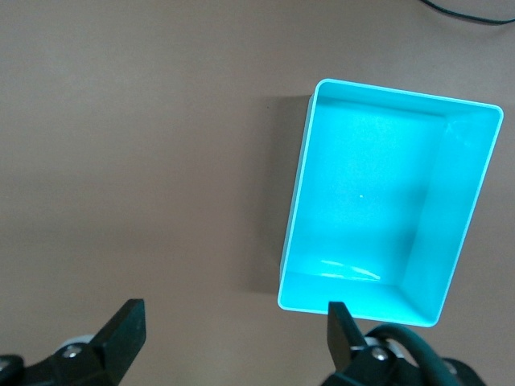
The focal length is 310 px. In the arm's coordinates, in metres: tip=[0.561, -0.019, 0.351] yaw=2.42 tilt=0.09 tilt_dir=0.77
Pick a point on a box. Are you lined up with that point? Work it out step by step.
Box: at (294, 208)
Spot straight below the gripper: (252, 186)
Gap right in the image ≈ 0.061 m
Gap up in the image ≈ -0.016 m
Image right, in the arm's axes = (cos(yaw), sin(yaw)) = (cos(2.42), sin(2.42)) = (-0.751, 0.661)
Image up, in the arm's axes = (-sin(yaw), cos(yaw)) = (-0.661, -0.751)
Move = gap right * image right + gap up * image up = 0.061 * (-0.751, 0.661) + (-0.016) * (-0.661, -0.751) = (-0.035, 0.052) m
Goal = tip + move = (0.561, -0.019) + (-0.035, 0.052) = (0.526, 0.033) m
Length of the move = sqrt((-0.035)^2 + 0.052^2) = 0.063 m
Lined up (within 0.02 m)? 0.063 >= 0.02, so no
